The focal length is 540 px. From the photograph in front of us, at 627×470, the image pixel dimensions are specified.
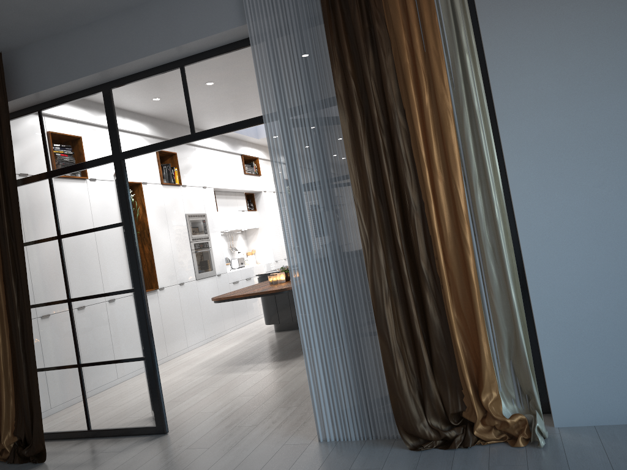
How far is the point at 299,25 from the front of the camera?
11.1 feet

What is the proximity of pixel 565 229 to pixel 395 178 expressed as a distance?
0.96 m

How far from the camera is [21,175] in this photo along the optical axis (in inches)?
176

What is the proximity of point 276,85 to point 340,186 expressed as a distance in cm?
76

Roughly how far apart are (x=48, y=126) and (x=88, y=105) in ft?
1.39

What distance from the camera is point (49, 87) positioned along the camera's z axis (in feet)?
13.4

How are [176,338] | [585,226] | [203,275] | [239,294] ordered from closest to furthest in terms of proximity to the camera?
[585,226]
[239,294]
[176,338]
[203,275]

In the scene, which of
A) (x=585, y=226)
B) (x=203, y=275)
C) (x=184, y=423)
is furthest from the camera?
(x=203, y=275)

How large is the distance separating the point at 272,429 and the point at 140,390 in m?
1.11

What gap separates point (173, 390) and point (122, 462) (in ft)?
6.00

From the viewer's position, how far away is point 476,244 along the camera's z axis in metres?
3.05

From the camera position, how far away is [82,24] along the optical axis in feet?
12.9

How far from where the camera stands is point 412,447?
3.02m

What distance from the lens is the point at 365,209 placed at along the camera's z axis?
3120mm

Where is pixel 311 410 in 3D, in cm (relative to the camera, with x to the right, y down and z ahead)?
(-2, 141, 403)

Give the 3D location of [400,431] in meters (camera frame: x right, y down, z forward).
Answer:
(0.48, 1.17, 3.02)

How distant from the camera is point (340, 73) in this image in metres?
3.19

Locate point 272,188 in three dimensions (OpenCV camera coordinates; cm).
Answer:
(-86, -69, 1149)

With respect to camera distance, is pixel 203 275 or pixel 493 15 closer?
pixel 493 15

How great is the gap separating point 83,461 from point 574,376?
323 centimetres

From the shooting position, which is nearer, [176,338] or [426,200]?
[426,200]

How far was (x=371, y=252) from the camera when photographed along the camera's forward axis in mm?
3098

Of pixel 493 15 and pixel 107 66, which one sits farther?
pixel 107 66
